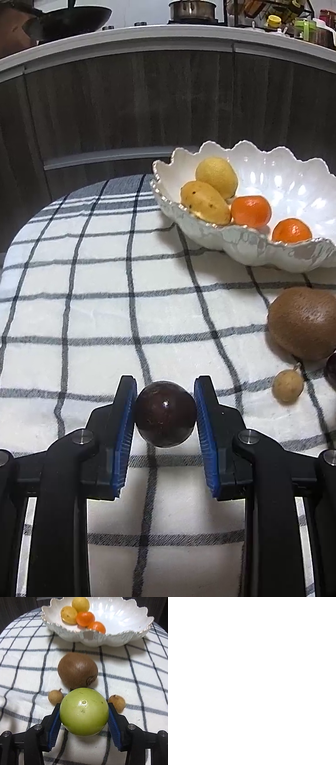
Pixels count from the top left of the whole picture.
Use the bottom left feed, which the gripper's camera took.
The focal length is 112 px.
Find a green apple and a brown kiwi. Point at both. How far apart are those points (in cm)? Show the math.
Green apple: at (84, 712), depth ~ 8.4 cm
Brown kiwi: at (77, 670), depth ~ 15.1 cm
Difference in the image plane ~ 3.7 cm
Depth difference = 15.1 - 8.4 = 6.7 cm
Total distance = sqrt(difference in the image plane**2 + depth difference**2) = sqrt(3.7**2 + 6.7**2) = 7.7 cm
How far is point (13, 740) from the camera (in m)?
0.06
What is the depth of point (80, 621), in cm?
25.1
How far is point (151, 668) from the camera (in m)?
0.21
